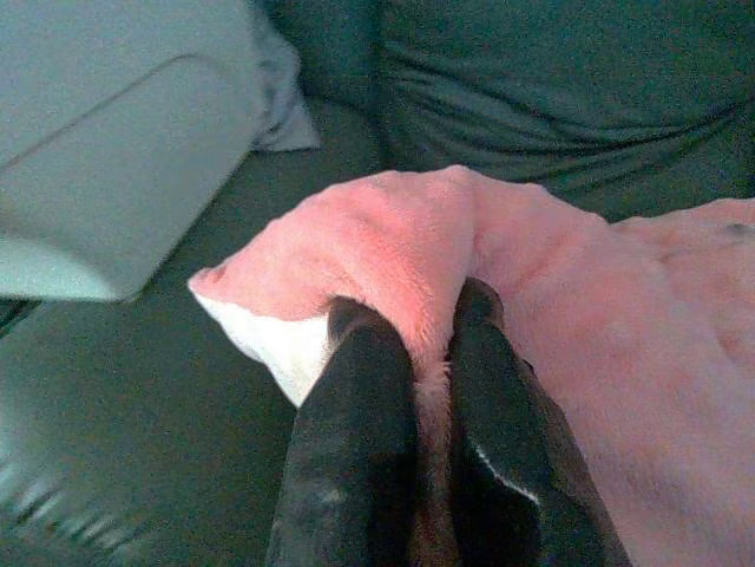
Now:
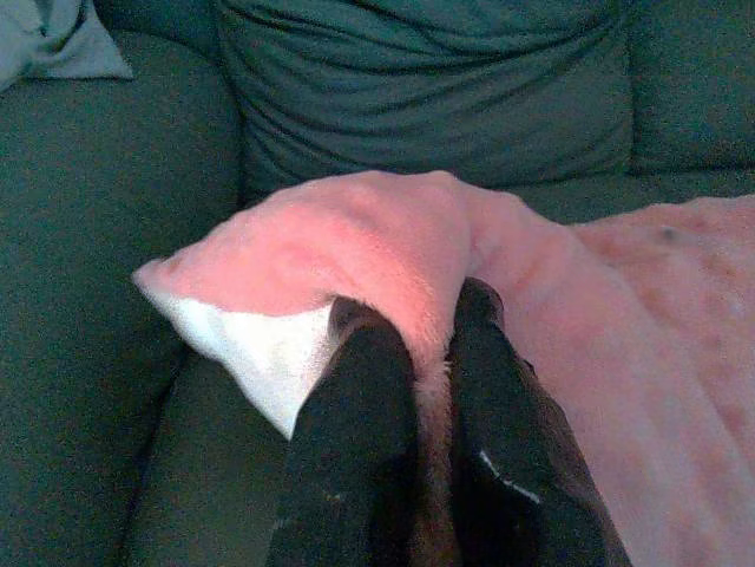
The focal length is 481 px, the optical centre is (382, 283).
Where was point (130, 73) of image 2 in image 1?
[319, 144]
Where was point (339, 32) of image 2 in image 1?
[480, 117]
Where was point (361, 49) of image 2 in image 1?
[496, 131]
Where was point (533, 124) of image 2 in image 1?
[642, 203]
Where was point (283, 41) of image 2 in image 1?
[433, 120]
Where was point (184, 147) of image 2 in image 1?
hidden
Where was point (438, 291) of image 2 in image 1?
moved
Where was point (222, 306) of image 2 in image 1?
moved
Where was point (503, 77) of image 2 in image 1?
[618, 161]
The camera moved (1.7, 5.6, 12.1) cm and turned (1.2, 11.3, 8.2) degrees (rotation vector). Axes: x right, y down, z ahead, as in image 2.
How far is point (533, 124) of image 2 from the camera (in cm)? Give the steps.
Match in image 1: (642, 203)
Lens distortion: small
Without the rotation = (642, 203) rotated by (-1.2, -11.3, -8.2) degrees = (518, 192)
Disparity in y = 192 - 124 = 68 px
Pixels from centre = 192 - 283 = -91 px
Depth = (focal length * move down - pixels from centre * move ahead) / disparity = (481 * 5.6 - (-91) * 12.1) / 68 = (2693.6 - (-1101.1)) / 68 = 3794.7 / 68 = 55.8 cm
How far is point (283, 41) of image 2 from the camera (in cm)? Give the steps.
Match in image 1: (433, 120)
Lens distortion: small
Without the rotation = (433, 120) rotated by (-1.2, -11.3, -8.2) degrees = (315, 132)
Disparity in y = 132 - 41 = 91 px
Pixels from centre = 132 - 283 = -151 px
Depth = (focal length * move down - pixels from centre * move ahead) / disparity = (481 * 5.6 - (-151) * 12.1) / 91 = (2693.6 - (-1827.1)) / 91 = 4520.7 / 91 = 49.7 cm
